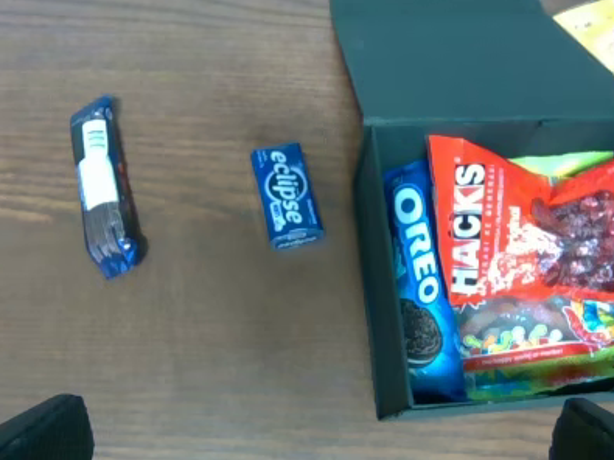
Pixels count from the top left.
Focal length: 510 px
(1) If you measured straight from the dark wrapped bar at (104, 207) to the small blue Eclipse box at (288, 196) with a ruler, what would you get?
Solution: The vector from the dark wrapped bar at (104, 207) to the small blue Eclipse box at (288, 196) has a length of 0.129 metres.
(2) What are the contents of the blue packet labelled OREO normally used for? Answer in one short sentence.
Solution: They are eaten as a sweet snack.
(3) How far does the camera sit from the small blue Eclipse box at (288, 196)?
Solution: The small blue Eclipse box at (288, 196) appears at a camera distance of 0.369 metres.
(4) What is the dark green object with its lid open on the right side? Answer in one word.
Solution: box
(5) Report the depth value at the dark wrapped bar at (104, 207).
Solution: The camera sees the dark wrapped bar at (104, 207) at a depth of 0.358 metres.
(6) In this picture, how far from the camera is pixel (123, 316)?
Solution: Pixel (123, 316) sits 0.354 metres from the camera.
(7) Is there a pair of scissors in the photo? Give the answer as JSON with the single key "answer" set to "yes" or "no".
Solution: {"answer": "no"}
